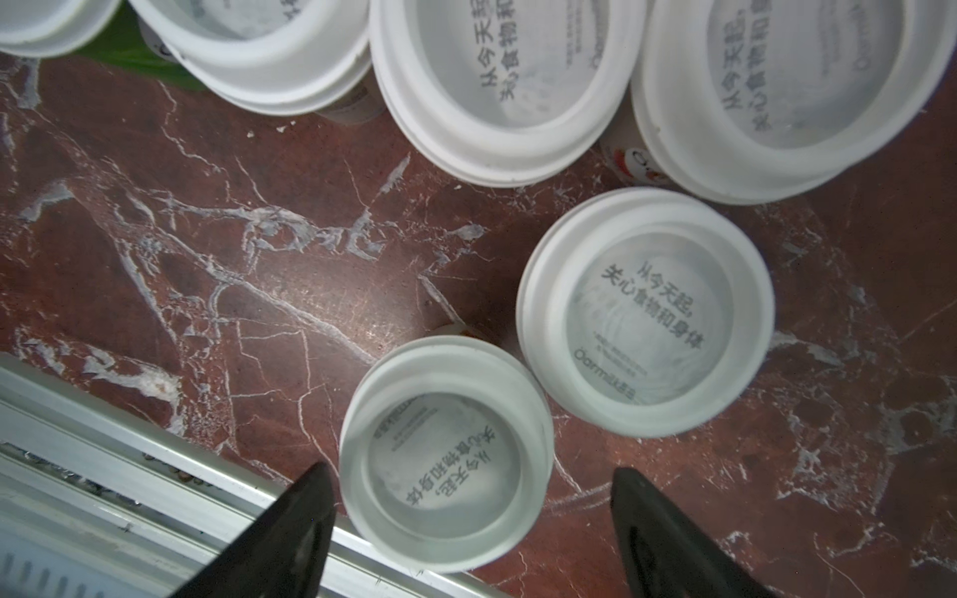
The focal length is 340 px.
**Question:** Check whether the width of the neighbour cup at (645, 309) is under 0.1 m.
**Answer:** yep

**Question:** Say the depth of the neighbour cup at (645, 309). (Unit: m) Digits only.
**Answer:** 0.104

